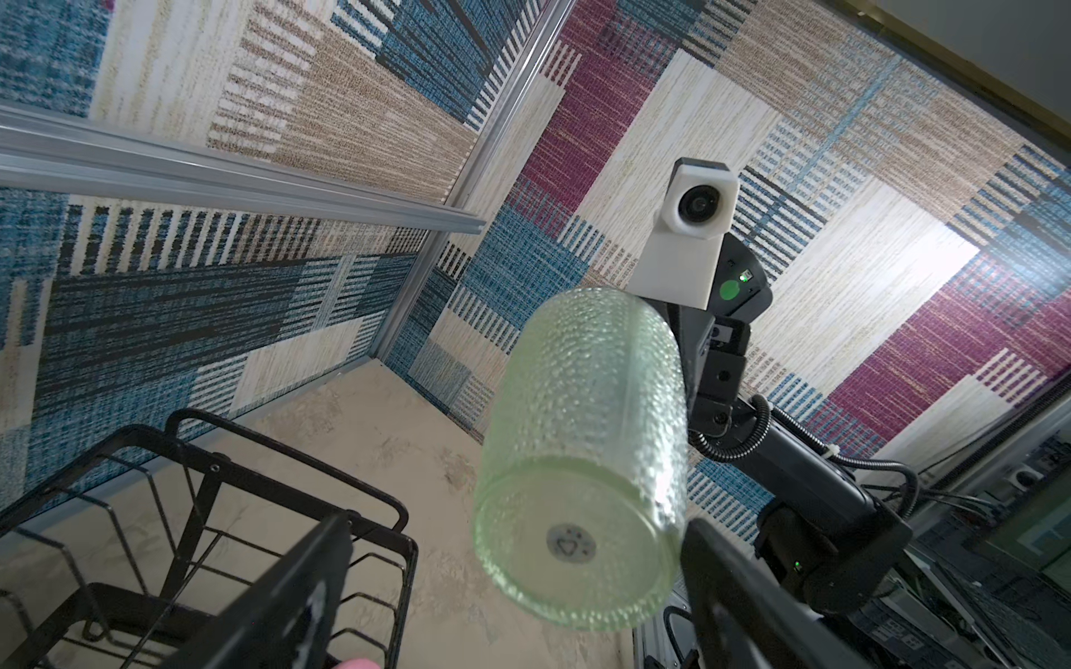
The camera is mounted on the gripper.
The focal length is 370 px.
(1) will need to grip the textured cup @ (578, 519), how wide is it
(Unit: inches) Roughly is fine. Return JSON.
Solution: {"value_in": 2}
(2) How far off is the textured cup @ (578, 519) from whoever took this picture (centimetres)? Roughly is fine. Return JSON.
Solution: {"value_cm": 9}
